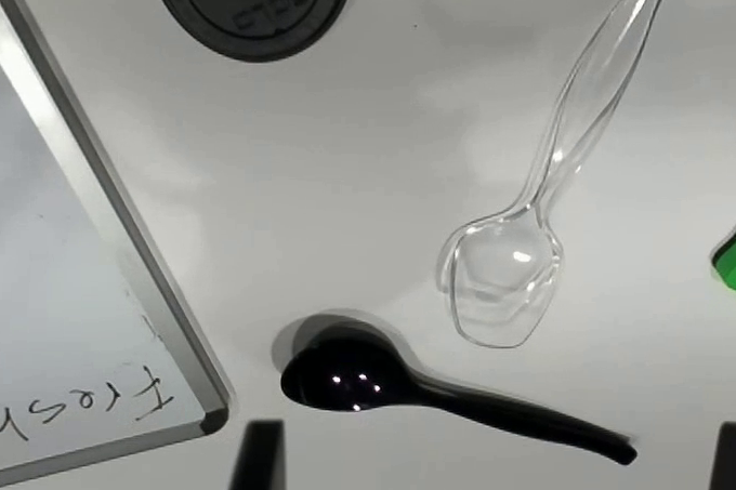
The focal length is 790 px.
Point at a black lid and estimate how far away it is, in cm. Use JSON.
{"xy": [257, 12], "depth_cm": 30.6}
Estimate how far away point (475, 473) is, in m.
0.526
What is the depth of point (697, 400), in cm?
49.6
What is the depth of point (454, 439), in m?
0.501
